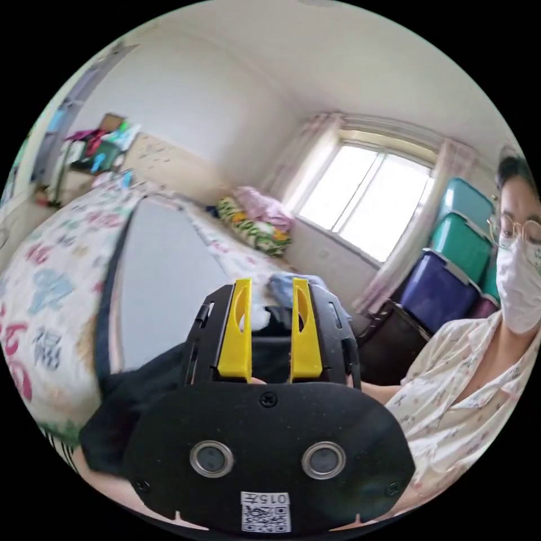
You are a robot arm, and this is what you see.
Input: I wonder if point (151, 265) is further away from the camera than point (301, 189). Reply YES or NO.
Output: NO
Input: Please tell me the depth of point (283, 141) as seen from the camera. (in m) Answer in a sentence.
Output: The depth is 2.82 m.
Input: Estimate how far from the lens point (283, 147) is. (in m) Tell me briefly.
Output: About 2.88 m from the camera.
